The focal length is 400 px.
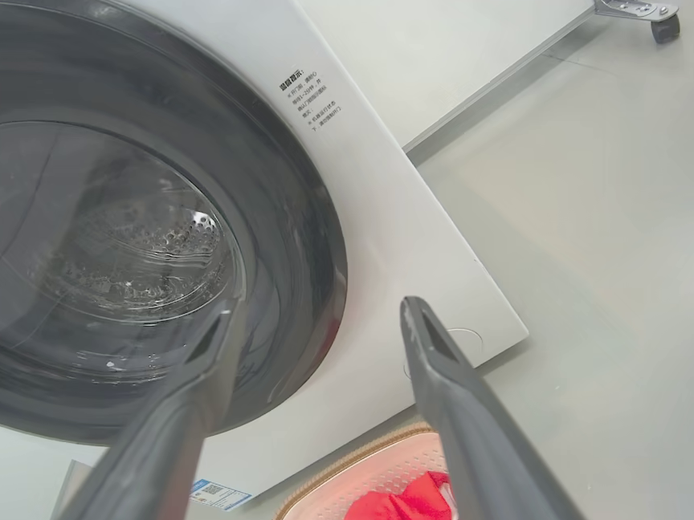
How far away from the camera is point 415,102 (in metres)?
0.946

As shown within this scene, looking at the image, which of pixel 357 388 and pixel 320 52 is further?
pixel 357 388

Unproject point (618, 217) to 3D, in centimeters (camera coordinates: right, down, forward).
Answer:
(41.3, -6.3, 61.3)

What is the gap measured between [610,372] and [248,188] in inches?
18.41

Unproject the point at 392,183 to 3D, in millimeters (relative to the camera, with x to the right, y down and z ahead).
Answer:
(44, -74, 398)

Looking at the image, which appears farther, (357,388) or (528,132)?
(528,132)

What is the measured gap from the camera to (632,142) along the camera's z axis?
69.7cm

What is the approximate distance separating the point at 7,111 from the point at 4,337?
26.1cm

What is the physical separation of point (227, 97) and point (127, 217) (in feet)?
0.589

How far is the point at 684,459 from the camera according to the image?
0.369m

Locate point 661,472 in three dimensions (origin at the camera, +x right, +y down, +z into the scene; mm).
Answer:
(316, 212, 374)

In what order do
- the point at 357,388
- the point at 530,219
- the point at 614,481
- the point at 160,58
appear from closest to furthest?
the point at 160,58 → the point at 614,481 → the point at 357,388 → the point at 530,219

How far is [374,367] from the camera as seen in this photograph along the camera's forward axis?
0.525 meters

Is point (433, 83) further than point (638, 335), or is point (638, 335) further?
point (433, 83)

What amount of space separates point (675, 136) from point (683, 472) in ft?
1.742

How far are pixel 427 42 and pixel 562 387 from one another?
74.6 centimetres

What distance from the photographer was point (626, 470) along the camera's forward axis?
392 millimetres

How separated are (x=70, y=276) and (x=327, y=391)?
34.2 centimetres

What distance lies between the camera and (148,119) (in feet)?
1.040

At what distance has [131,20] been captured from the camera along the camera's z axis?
10.83 inches

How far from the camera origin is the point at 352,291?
45.2cm

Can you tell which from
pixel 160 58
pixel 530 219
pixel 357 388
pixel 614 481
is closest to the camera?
pixel 160 58

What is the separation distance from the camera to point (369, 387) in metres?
0.543
